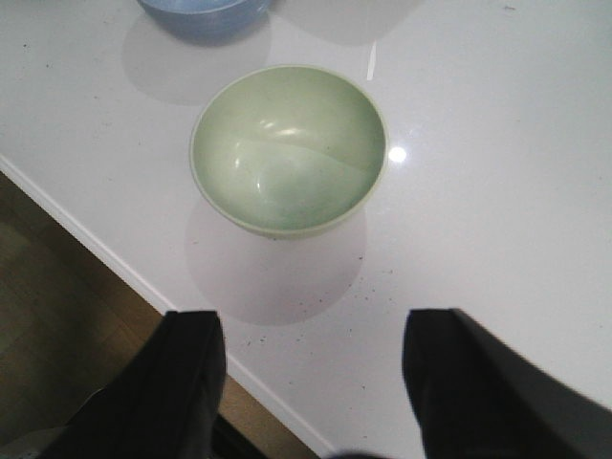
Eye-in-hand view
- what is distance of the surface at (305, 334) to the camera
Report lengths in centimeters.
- 32.2 centimeters.
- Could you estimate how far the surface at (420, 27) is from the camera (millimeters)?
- 434 millimeters.
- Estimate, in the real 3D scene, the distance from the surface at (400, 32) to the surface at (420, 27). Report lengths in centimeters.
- 2.0 centimeters.
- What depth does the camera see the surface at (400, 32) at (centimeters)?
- 43.2 centimeters.
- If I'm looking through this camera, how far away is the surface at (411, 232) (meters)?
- 0.349 meters.
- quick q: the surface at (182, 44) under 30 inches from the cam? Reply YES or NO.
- YES.
